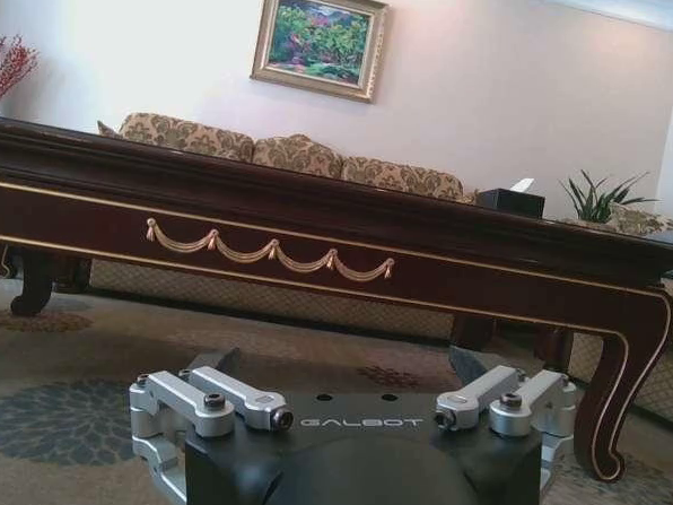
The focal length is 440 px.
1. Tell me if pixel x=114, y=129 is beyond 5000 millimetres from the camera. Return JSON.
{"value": false}
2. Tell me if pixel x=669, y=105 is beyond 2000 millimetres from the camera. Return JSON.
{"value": true}
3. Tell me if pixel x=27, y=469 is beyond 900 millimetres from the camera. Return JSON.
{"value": false}
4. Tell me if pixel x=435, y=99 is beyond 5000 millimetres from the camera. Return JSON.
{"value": false}
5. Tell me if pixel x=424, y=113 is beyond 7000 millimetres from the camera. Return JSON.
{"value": false}
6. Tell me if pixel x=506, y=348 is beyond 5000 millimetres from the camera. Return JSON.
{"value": false}
